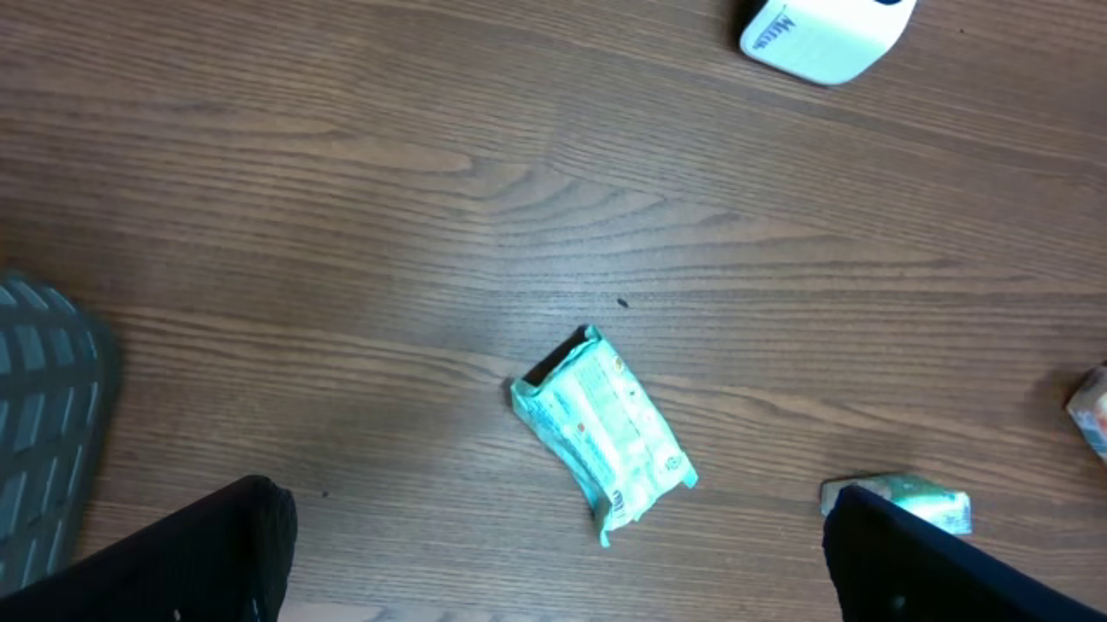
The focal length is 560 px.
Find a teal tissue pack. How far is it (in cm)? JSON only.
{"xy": [582, 403], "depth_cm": 33.6}
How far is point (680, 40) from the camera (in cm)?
38.4
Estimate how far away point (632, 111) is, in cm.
37.6
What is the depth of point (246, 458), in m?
0.327
